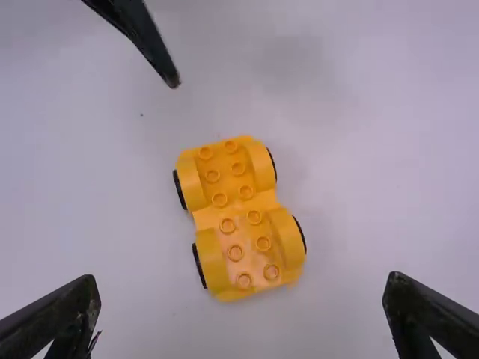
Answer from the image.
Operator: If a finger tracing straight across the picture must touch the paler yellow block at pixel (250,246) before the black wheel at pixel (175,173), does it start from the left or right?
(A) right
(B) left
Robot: (A)
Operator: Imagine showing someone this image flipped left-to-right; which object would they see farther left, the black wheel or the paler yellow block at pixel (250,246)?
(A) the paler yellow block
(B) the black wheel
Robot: (A)
